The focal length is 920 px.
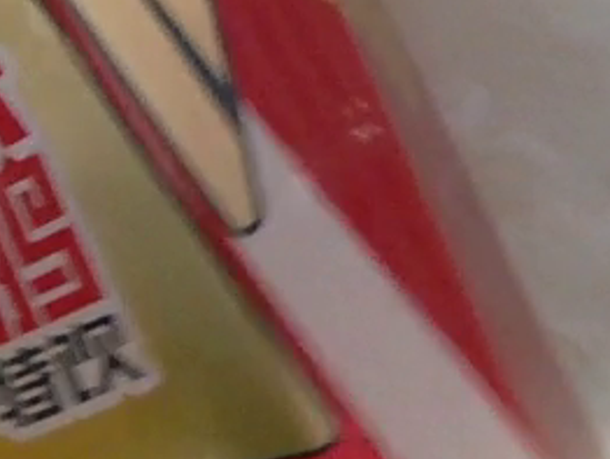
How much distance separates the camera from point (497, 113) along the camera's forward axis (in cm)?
13.6

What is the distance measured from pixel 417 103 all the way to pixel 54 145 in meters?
0.070

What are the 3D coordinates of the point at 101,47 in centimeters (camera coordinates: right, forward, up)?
(-1.8, 7.9, 1.6)

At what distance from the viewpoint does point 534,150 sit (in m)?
0.136

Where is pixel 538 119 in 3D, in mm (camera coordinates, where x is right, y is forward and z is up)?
(35, 135, 16)

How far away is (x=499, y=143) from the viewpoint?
0.136 m

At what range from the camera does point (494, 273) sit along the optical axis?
138 millimetres

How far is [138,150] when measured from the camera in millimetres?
79

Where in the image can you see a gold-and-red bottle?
[105,250]

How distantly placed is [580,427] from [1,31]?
0.101 meters

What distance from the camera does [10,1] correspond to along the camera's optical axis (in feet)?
0.258

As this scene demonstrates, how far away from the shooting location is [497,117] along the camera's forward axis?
136 mm

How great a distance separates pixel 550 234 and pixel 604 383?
0.023 meters

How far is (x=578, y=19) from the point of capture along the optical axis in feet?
0.435
